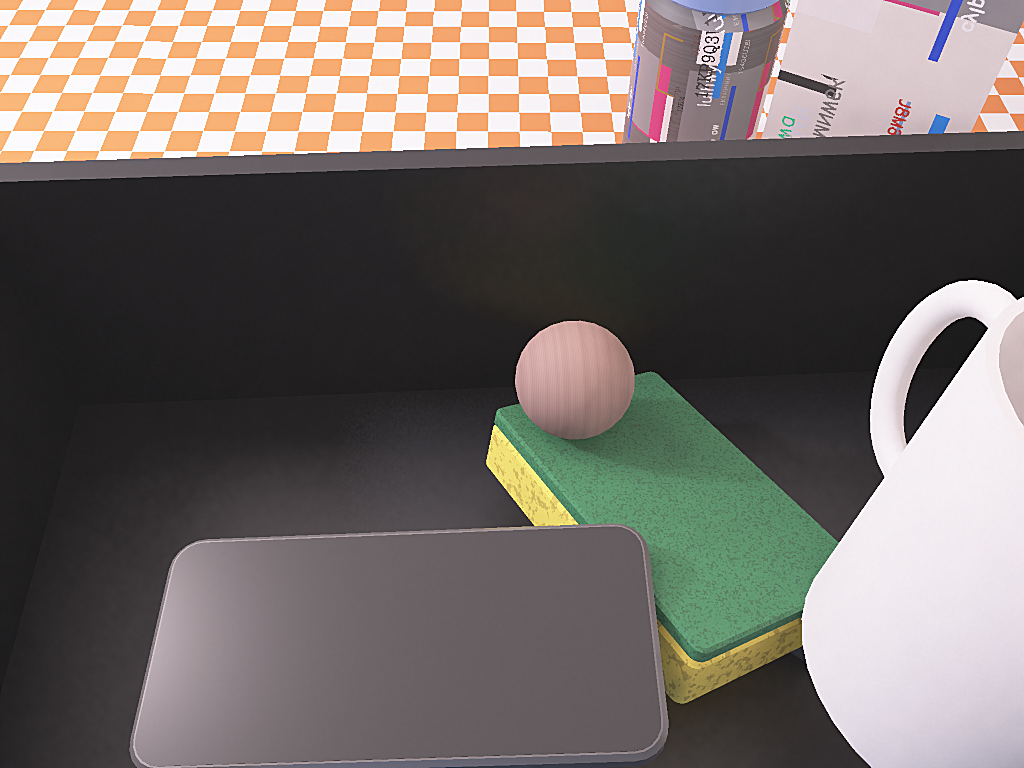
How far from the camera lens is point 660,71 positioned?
408 mm

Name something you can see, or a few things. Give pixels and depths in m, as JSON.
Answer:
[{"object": "ball", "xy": [575, 380], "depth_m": 0.296}, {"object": "sponge", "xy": [688, 522], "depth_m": 0.298}]

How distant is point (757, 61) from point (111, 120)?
0.34 meters

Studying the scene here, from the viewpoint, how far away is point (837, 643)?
9.81 inches

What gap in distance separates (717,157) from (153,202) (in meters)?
0.18

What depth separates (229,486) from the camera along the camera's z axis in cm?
36.6

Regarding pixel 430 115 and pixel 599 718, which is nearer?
pixel 599 718

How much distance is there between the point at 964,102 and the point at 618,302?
13.6 cm

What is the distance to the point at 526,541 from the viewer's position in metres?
0.28

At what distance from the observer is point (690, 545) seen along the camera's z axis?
0.29m

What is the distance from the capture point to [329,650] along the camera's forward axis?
0.26 m

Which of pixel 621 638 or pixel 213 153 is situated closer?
pixel 621 638

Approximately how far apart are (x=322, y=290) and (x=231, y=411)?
7.8cm

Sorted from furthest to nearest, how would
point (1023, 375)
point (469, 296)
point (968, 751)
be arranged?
point (469, 296)
point (1023, 375)
point (968, 751)

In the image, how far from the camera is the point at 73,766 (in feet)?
0.99

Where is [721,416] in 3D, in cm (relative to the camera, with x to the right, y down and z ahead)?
(8.6, 1.3, 38.9)

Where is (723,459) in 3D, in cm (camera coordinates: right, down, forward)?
(7.4, 2.6, 32.7)

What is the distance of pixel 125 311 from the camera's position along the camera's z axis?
347 millimetres
